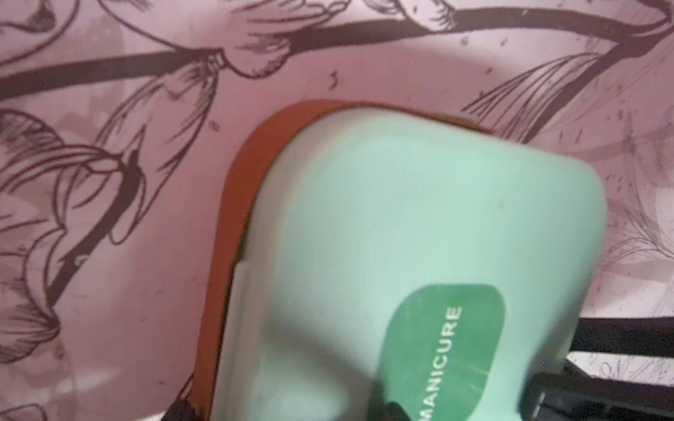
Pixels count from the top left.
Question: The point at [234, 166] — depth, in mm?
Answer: 90 millimeters.

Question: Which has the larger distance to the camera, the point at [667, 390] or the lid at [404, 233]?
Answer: The point at [667, 390].

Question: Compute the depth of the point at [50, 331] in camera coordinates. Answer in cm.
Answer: 7.9 centimeters.

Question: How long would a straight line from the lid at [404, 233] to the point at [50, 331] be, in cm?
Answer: 7.8 centimeters.

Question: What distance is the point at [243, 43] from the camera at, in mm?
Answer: 86 millimeters.

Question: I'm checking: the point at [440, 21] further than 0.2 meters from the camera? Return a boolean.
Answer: False

